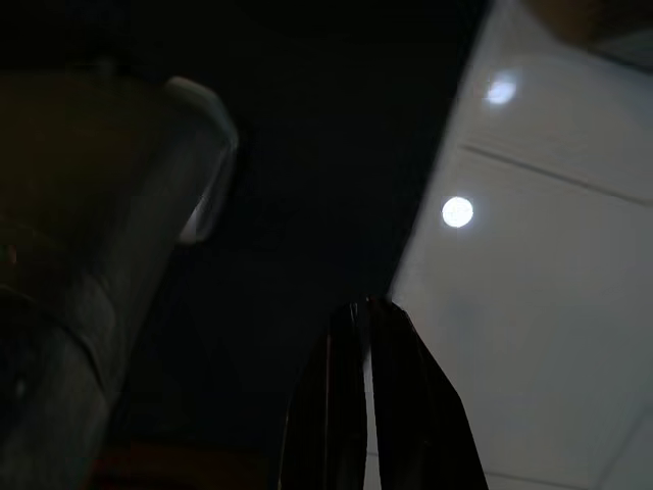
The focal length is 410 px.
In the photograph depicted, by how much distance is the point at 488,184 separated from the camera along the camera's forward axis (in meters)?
0.634

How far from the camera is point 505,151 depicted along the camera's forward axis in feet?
2.046

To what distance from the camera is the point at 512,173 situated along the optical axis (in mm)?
634

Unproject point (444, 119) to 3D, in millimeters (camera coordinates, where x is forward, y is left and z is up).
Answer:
(603, -174, 167)

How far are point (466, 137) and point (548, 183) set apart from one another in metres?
0.157

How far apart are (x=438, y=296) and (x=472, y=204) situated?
6.15 inches

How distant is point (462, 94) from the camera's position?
59.9cm

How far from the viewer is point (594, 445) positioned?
0.815 meters

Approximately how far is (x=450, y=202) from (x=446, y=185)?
29 millimetres

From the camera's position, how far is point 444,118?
0.603 m

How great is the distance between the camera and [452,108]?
602 mm

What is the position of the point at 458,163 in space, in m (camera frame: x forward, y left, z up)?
(0.626, -0.202, 0.107)

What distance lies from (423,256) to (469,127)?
206 mm

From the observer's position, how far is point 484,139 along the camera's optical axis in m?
0.616

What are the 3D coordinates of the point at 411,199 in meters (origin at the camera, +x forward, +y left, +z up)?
(0.626, -0.131, 0.053)

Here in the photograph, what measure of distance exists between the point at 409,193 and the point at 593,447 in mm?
667

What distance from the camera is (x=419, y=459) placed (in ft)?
0.217

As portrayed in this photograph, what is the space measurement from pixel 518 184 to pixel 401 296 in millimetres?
253
